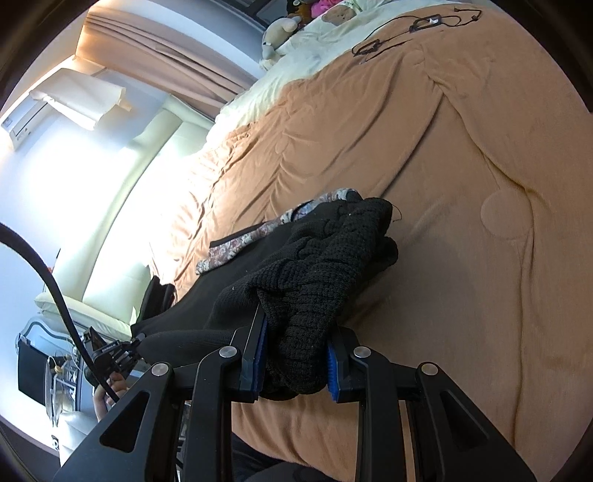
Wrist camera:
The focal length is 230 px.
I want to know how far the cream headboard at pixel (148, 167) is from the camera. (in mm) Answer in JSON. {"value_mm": 1083}
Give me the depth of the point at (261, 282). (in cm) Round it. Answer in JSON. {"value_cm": 11}
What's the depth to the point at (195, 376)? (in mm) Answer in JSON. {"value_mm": 69}
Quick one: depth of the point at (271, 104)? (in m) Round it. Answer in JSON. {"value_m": 0.86}
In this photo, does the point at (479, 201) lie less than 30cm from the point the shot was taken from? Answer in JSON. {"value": true}
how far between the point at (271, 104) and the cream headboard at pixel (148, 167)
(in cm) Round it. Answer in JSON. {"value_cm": 77}
